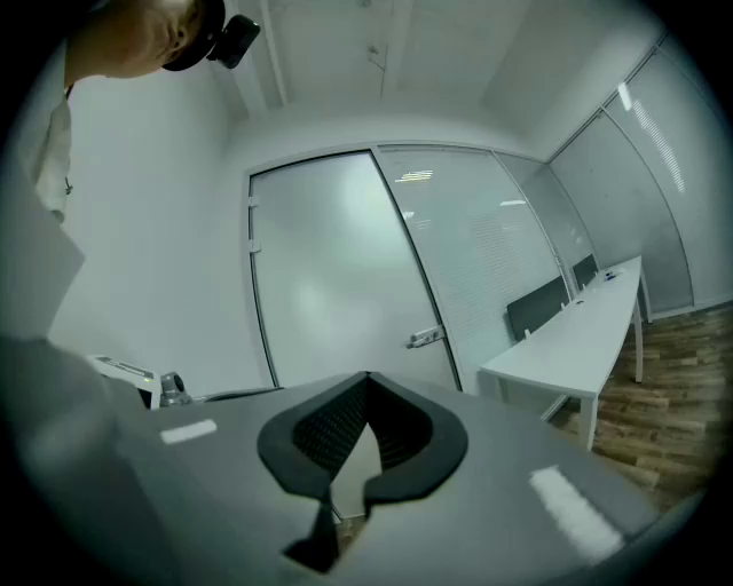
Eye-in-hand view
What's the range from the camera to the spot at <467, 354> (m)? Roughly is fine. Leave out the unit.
0.79
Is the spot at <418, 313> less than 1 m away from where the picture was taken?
Yes.
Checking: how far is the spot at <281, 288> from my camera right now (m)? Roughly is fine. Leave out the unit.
0.81
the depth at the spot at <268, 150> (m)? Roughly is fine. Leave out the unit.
0.99
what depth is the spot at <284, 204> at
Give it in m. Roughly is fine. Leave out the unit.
0.91
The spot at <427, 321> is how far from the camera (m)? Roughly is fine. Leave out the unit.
0.83
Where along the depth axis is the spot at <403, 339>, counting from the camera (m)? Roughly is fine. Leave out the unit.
0.80
